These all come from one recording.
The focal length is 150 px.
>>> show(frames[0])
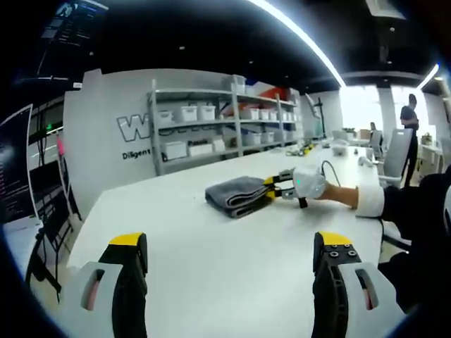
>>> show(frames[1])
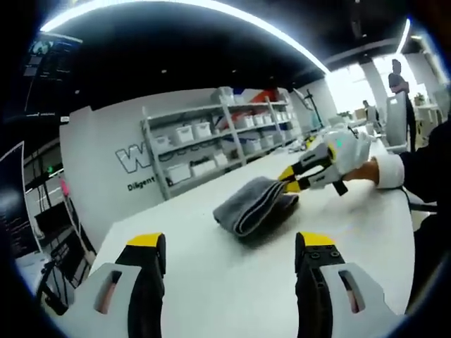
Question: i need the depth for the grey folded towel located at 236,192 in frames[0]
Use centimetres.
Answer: 42.3 cm.

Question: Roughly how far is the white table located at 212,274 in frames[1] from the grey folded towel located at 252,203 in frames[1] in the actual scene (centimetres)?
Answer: 15.2 cm.

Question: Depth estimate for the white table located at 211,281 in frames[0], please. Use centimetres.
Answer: 19.0 cm.

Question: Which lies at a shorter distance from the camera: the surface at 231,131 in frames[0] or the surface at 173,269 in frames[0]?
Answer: The surface at 173,269 in frames[0].

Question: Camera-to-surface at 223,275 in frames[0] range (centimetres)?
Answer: 20.1 cm.

